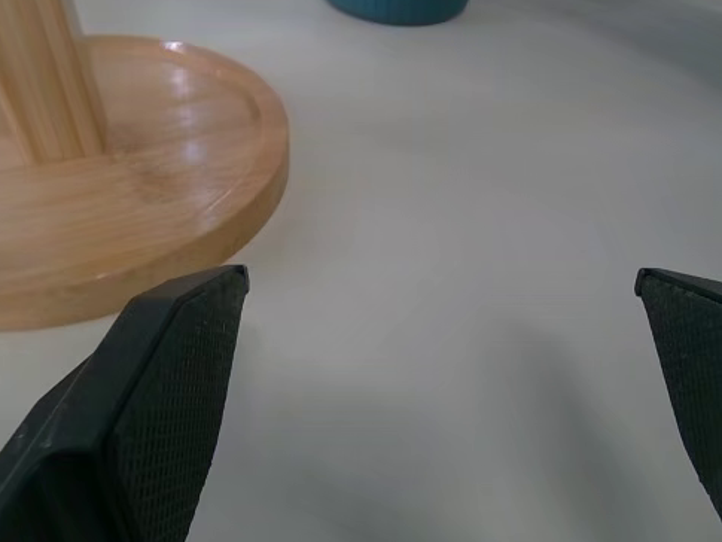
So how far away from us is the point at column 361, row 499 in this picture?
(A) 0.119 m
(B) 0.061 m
(A) 0.119 m

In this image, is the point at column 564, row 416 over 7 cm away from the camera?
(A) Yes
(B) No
(A) Yes

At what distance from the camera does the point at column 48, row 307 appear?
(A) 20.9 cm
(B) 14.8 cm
(B) 14.8 cm

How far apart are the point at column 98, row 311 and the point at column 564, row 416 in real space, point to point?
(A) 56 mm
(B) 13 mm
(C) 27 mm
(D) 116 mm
(D) 116 mm

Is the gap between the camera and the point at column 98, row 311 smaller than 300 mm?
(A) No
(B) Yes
(B) Yes

